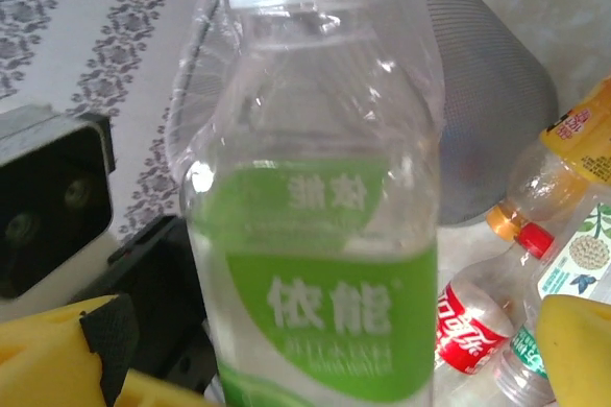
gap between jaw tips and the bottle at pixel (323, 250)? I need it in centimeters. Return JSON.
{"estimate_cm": 2.2}
